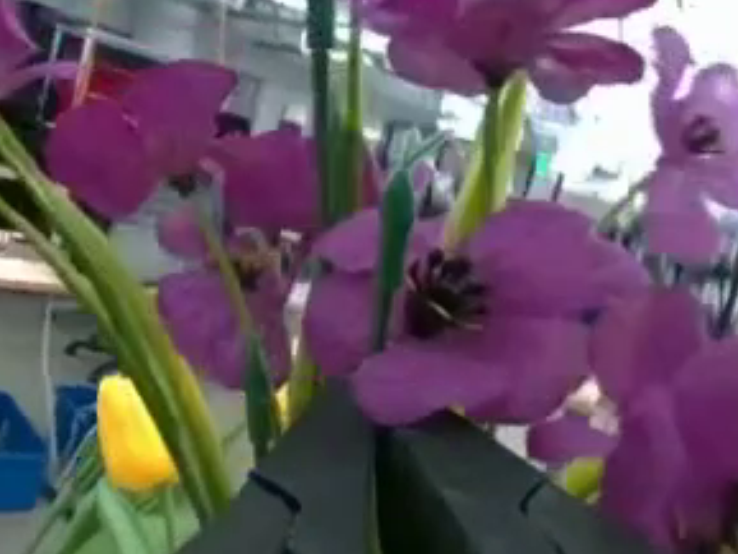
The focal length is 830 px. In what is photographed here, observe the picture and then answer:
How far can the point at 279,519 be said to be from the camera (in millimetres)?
67

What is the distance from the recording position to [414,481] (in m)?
0.08

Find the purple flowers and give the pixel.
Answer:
(356, 356)

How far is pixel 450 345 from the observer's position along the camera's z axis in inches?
4.02

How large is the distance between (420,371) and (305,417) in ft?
0.05

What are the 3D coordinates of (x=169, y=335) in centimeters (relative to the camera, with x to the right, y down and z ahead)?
(-2.9, 0.9, 11.9)

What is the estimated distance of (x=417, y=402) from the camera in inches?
3.68

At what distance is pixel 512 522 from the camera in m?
0.07

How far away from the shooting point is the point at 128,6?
4.80 meters

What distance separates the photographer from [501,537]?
0.216 ft

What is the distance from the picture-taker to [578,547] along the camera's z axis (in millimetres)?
64

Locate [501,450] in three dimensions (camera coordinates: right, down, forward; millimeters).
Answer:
(13, 17, 82)
